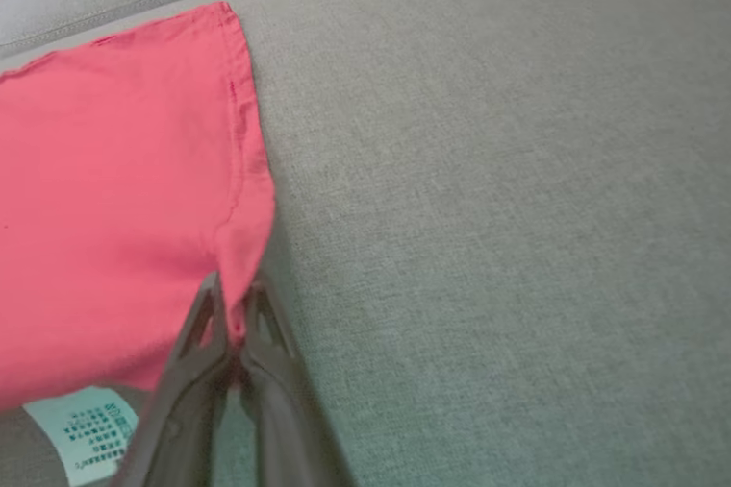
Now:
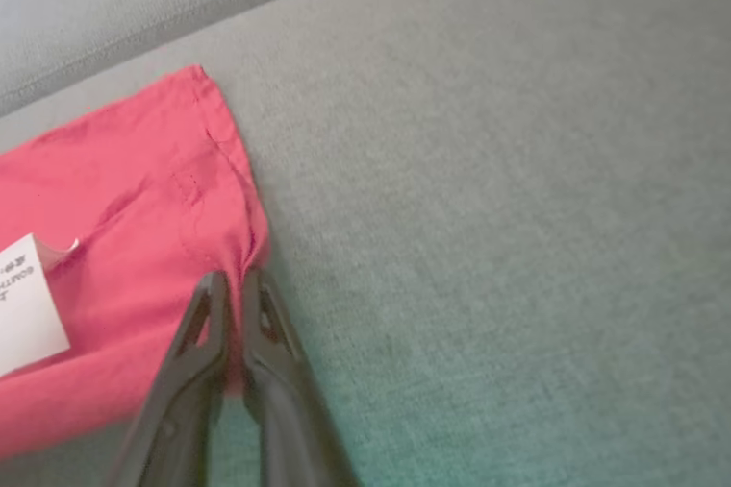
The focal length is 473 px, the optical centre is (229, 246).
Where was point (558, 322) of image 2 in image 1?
[433, 160]
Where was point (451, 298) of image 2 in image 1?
[370, 148]
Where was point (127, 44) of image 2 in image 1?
[154, 0]
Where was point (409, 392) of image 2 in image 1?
[333, 195]
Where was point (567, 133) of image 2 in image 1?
[469, 60]
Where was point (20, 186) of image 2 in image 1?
[71, 79]
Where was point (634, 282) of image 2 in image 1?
[486, 141]
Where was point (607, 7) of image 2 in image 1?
out of view
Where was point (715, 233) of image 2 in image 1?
[544, 118]
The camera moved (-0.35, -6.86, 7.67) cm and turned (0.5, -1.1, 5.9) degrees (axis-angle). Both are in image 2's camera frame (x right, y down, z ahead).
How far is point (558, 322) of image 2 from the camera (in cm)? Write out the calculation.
In image 1: (433, 160)
Lens distortion: small
With the camera's turn undone = (433, 160) rotated by (-0.5, 1.1, -5.9) degrees = (434, 142)
Parallax in y = 142 − 322 = -180 px
Pixels from centre = 142 − 246 = -104 px
Depth = (focal length × move down − pixels from centre × move ahead) ÷ parallax = (473 × (-6.86) − (-104) × 7.67) ÷ (-180) = (-3244.78 − (-797.68)) ÷ (-180) = -2447.1 ÷ (-180) = 13.6 cm
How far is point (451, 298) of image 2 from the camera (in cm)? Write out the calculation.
In image 1: (370, 148)
Lens distortion: small
With the camera's turn undone = (370, 148) rotated by (-0.5, 1.1, -5.9) degrees = (369, 137)
Parallax in y = 137 − 298 = -161 px
Pixels from centre = 137 − 246 = -109 px
Depth = (focal length × move down − pixels from centre × move ahead) ÷ parallax = (473 × (-6.86) − (-109) × 7.67) ÷ (-161) = (-3244.78 − (-836.03)) ÷ (-161) = -2408.75 ÷ (-161) = 15.0 cm
